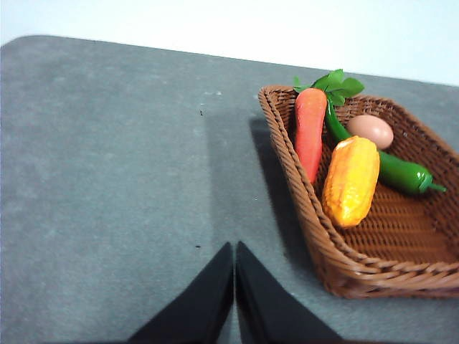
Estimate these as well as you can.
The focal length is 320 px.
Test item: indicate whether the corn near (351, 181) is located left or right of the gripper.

right

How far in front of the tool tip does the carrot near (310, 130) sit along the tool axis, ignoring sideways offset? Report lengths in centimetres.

25.5 cm

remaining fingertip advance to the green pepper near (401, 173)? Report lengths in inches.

8.6 in

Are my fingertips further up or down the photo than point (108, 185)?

down

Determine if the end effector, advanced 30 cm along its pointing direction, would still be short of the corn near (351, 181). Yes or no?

no

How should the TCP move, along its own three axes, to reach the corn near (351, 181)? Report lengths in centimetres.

right by 10.0 cm; down by 3.6 cm; forward by 15.7 cm

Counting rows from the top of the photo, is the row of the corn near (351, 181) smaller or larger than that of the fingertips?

smaller

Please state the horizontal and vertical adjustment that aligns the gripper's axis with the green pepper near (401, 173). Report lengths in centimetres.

right by 17.5 cm; down by 5.0 cm

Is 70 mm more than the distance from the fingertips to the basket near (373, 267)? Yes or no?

no

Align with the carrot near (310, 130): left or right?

right

